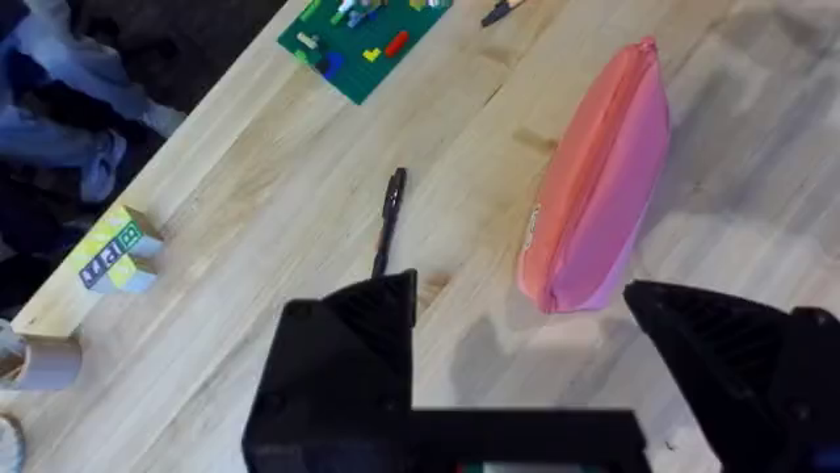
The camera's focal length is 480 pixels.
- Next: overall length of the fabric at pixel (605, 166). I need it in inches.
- 9.1 in.
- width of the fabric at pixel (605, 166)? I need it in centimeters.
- 8.5 cm.
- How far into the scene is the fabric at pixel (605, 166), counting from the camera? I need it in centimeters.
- 35.6 cm.
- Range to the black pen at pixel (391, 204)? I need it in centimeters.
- 48.2 cm.
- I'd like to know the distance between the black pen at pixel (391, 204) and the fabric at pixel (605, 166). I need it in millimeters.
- 209 mm.
